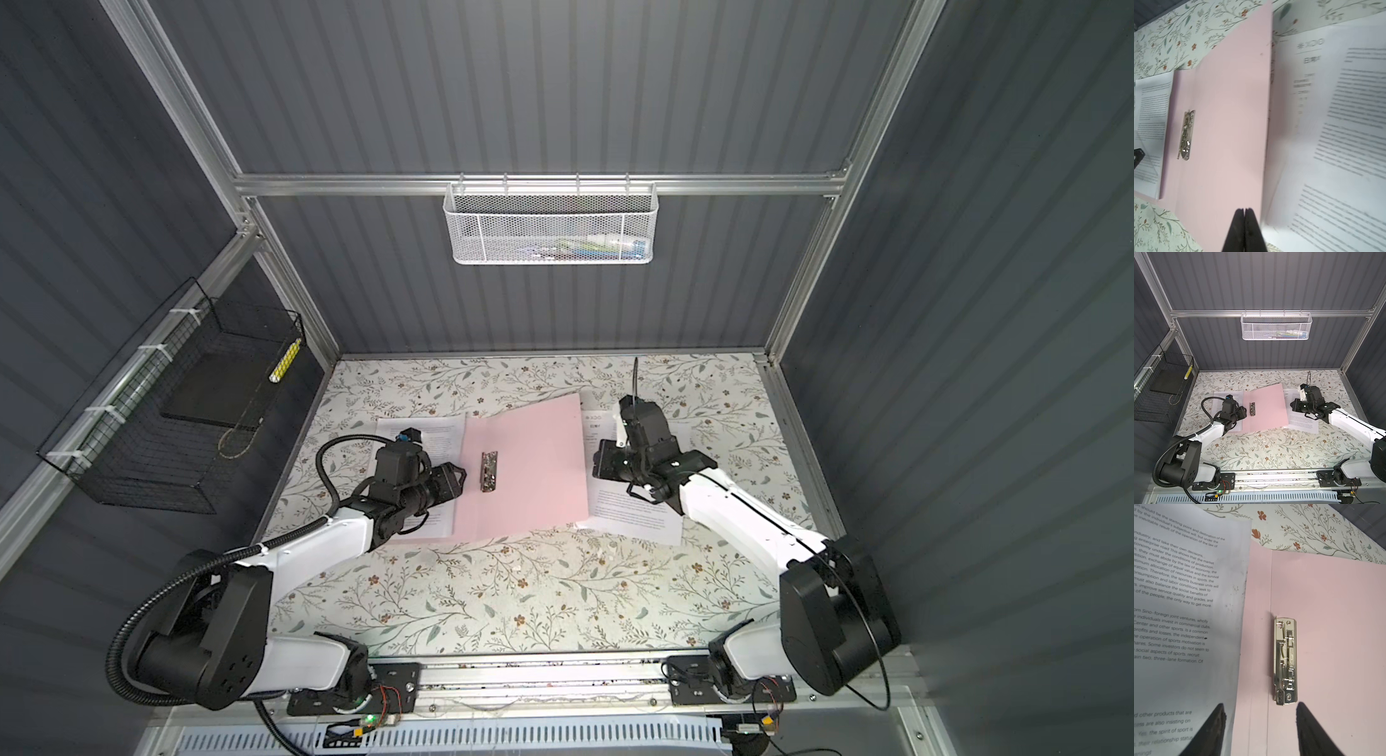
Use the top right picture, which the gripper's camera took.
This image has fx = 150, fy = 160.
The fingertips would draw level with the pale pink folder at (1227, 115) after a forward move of 7.0 inches.
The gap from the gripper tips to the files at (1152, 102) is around 17.6 inches.
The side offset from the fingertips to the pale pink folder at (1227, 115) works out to 1.0 inches left.
